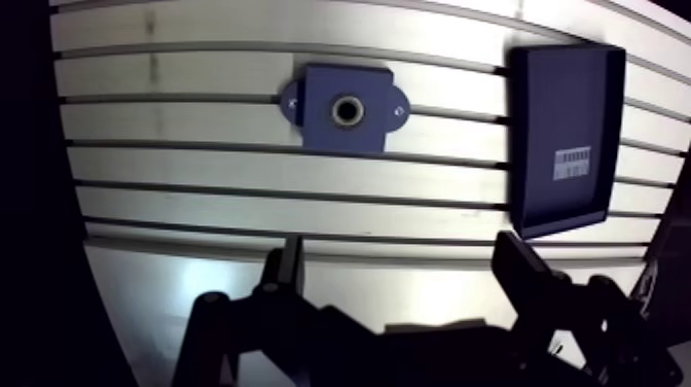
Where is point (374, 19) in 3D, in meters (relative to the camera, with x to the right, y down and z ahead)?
(0.039, -0.157, 0.321)

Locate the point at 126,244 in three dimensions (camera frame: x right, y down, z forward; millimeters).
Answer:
(-245, 57, 428)

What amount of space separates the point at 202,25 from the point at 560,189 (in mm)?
416

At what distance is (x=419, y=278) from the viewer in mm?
451

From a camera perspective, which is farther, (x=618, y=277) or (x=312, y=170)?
(x=618, y=277)

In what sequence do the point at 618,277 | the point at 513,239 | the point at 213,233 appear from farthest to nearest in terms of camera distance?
the point at 618,277
the point at 213,233
the point at 513,239

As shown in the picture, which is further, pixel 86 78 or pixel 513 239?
pixel 86 78

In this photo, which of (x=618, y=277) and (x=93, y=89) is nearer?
(x=93, y=89)

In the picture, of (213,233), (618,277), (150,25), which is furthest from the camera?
(618,277)

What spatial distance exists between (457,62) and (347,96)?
11.5 cm

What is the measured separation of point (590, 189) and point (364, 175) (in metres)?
0.279

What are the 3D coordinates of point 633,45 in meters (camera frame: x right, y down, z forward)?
(0.339, -0.169, 0.320)

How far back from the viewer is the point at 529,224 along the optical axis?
406mm

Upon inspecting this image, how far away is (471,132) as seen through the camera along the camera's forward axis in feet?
1.229

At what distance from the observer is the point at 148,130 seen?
0.367 metres

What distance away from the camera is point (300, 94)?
345 millimetres

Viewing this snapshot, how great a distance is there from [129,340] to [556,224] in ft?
1.955

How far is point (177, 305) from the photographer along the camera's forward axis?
465mm

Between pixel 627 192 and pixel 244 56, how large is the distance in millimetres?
491

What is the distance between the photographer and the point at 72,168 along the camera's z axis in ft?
1.257

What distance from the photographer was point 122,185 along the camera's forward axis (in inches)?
15.77

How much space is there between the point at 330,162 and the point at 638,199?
420 millimetres

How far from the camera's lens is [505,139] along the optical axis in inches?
14.87
